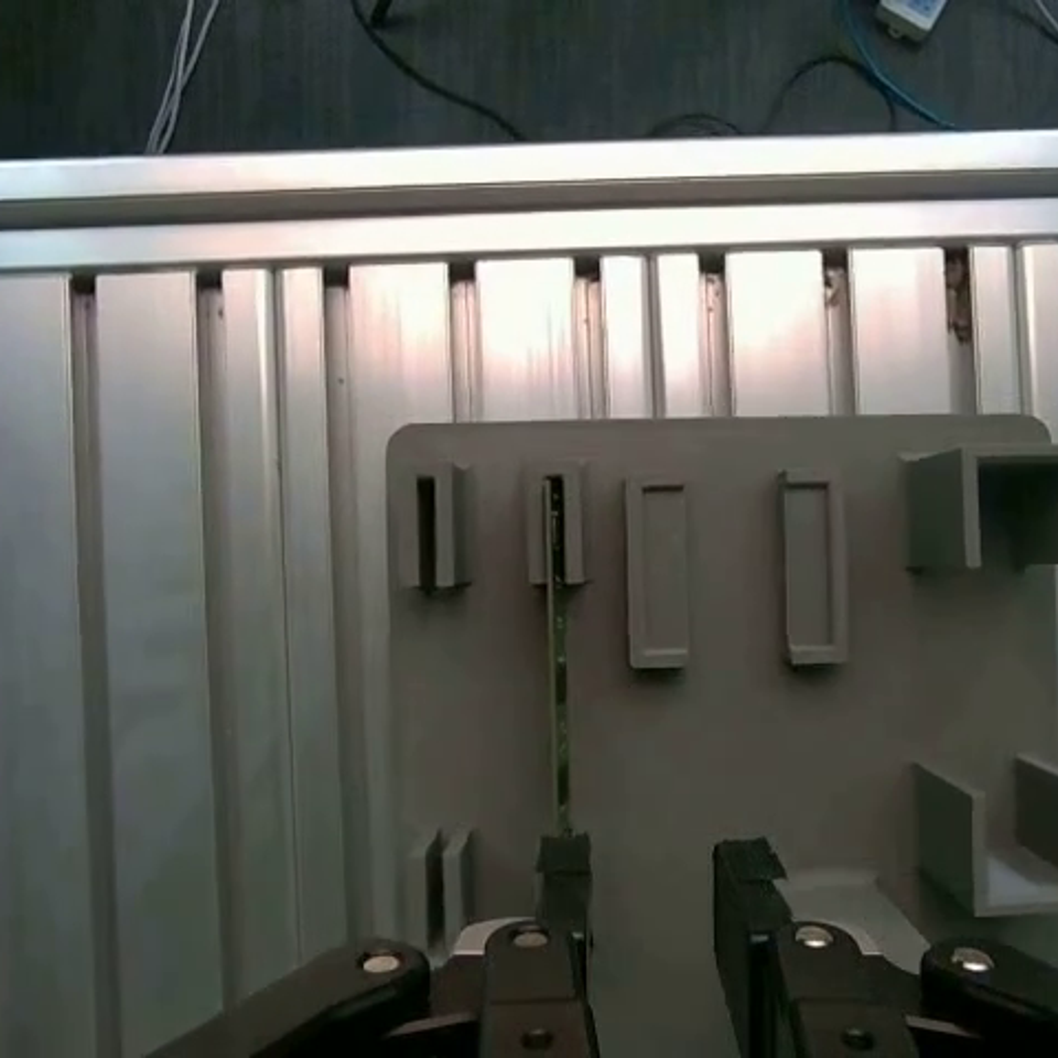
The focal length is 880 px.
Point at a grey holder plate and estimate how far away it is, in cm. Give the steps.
Pixel: (770, 677)
Endpoints: (398, 744), (1057, 727)
Size in pixels = √((1057 - 398)² + (744 - 727)²) = 659 px
Physical size ≈ 20.4 cm
Distance from the camera = focal length · physical size / size in pixels = 880 · 20.4 / 659 = 27.2 cm
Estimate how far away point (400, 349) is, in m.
0.275
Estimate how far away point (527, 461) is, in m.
0.267
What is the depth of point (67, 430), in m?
0.272
